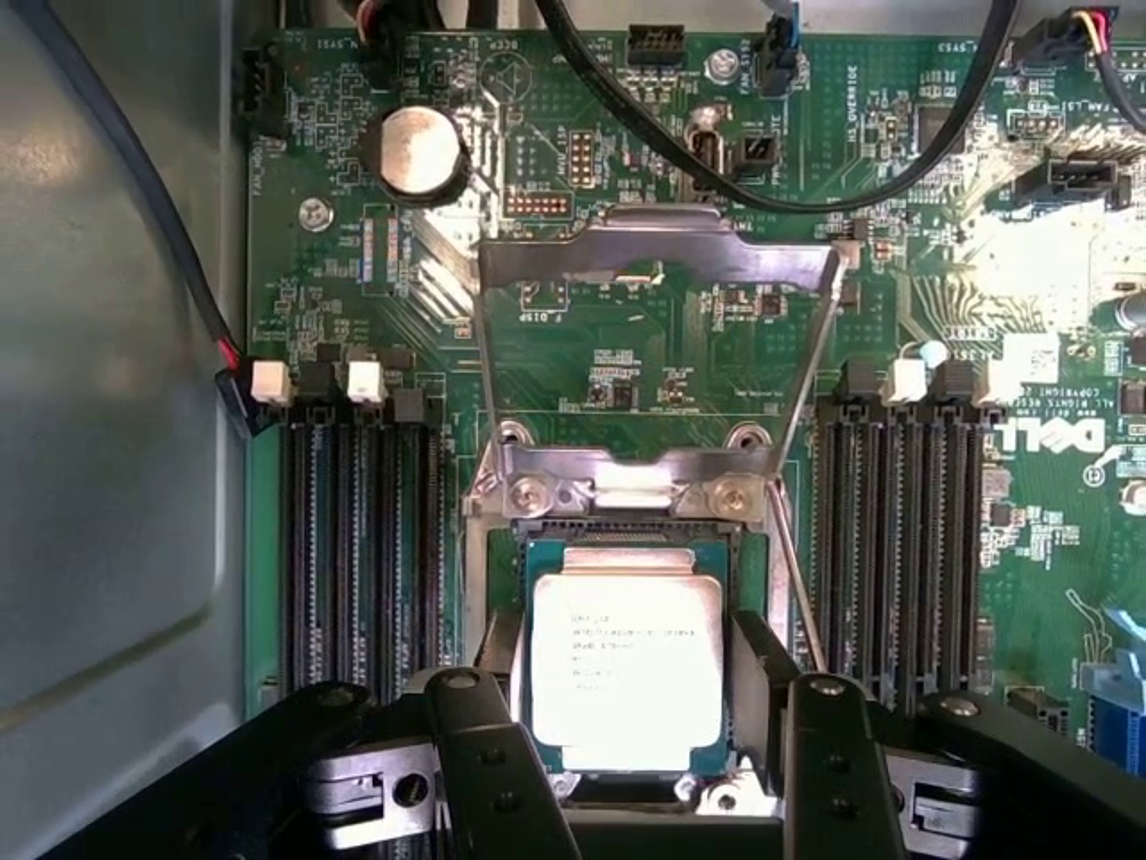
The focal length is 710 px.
Is the round coin battery over 33 millimeters across? Format: JSON
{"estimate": false}
To put the round coin battery where the cpu is, should it go right or left in the photo? Format: JSON
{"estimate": "right"}
If you use the round coin battery as a reference, is the green motherboard at pixel <591, 377> on the left or the right in the photo? Format: JSON
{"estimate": "right"}
To reach the round coin battery, which vertical direction in the picture must the green motherboard at pixel <591, 377> travel? Format: JSON
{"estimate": "up"}
Should the cpu go down or up in the frame in order to reach the green motherboard at pixel <591, 377>? Format: JSON
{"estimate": "up"}
